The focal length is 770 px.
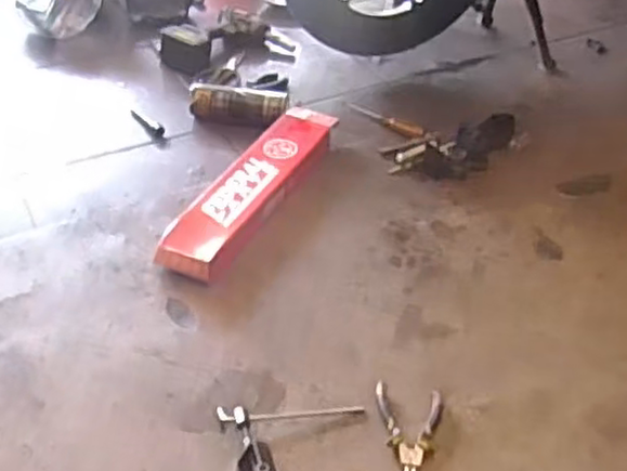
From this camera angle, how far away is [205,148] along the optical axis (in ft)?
4.980

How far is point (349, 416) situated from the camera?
3.381 feet

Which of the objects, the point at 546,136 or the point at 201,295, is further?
the point at 546,136

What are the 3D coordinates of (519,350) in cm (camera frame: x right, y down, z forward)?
(29.4, 16.4, 114.9)

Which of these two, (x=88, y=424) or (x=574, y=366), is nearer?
(x=88, y=424)

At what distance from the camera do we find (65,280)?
1210 mm

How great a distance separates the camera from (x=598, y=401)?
109.3 centimetres

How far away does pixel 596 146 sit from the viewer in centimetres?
158.1

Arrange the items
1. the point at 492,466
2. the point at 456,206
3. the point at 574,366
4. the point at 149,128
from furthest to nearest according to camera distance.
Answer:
1. the point at 149,128
2. the point at 456,206
3. the point at 574,366
4. the point at 492,466

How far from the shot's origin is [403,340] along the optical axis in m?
1.143

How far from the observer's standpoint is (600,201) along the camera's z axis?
1.462 meters

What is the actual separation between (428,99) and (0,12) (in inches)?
51.54

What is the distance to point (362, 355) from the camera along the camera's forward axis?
3.655 feet

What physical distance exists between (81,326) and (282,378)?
313 millimetres

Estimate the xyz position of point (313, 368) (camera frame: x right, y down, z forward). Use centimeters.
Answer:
(-0.1, 18.5, 109.1)

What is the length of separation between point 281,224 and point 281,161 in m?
0.144

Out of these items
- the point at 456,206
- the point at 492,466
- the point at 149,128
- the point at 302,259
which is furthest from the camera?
the point at 149,128

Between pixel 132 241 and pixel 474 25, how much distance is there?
1.242 metres

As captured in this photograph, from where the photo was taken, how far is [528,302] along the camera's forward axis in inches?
48.60

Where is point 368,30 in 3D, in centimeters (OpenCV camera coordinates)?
(12.4, -46.4, 174.2)

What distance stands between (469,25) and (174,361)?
1401 millimetres

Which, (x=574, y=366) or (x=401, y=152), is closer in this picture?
(x=574, y=366)

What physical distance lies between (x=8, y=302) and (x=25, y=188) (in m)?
0.326
